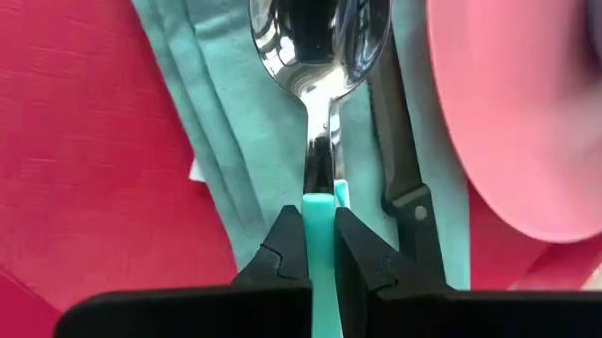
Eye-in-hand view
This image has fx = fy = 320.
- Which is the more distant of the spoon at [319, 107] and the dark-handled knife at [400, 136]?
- the dark-handled knife
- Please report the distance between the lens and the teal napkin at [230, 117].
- around 4.2 inches
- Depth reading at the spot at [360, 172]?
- around 4.8 inches
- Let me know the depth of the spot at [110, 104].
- around 4.1 inches
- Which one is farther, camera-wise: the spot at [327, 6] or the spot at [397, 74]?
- the spot at [397, 74]
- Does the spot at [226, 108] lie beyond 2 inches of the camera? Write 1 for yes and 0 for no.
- 1
